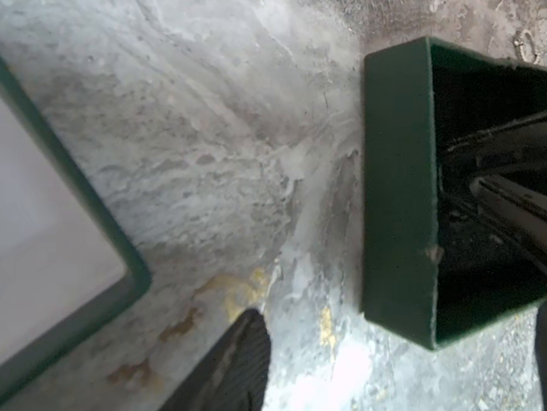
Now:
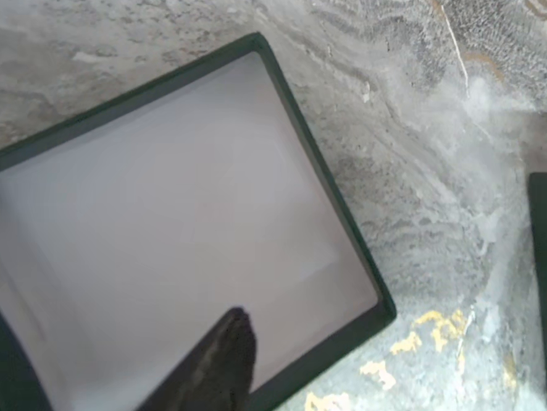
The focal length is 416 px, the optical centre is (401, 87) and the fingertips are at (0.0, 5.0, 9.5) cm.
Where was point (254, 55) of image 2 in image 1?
out of view
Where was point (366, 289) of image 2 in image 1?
[109, 260]
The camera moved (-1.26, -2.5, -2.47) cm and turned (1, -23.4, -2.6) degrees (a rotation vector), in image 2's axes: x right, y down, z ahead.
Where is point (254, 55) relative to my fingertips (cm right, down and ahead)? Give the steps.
Match in image 1: out of view, so can't triangulate
Depth ≈ 13.1 cm
Right of the camera = (x − centre x) × depth ÷ focal length = (254 − 401) × 13.1 ÷ 416 = -4.6 cm
Down from the camera = (y − centre y) × depth ÷ focal length = (55 − 87) × 13.1 ÷ 416 = -1.0 cm
Offset = (right, down, depth) − fingertips = (-4.6, -1.0, 13.1) − (0.0, 5.0, 9.5) = (-4.6, -6.0, 3.6) cm
Between the fingers? no
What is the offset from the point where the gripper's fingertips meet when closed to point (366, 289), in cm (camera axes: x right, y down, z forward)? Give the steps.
Match in image 1: (109, 260)
Lens distortion: small
With the camera's turn undone = (109, 260) rotated by (-1, 23.4, 2.6) degrees = (308, 231)
Shift in x = 308 − 366 = -58 px
Pixels from centre = 308 − 401 = -93 px
Depth = (focal length × move right − pixels from centre × move ahead) ÷ shift = (416 × (-1.26) − (-93) × (-2.47)) ÷ (-58) = (-524.16 − 229.71) ÷ (-58) = -753.87 ÷ (-58) = 13.0 cm
Right of the camera ≈ -1.1 cm
Down from the camera ≈ 5.9 cm
Offset = (right, down, depth) − fingertips = (-1.1, 5.9, 13.0) − (0.0, 5.0, 9.5) = (-1.1, 0.9, 3.5) cm
Between the fingers? no
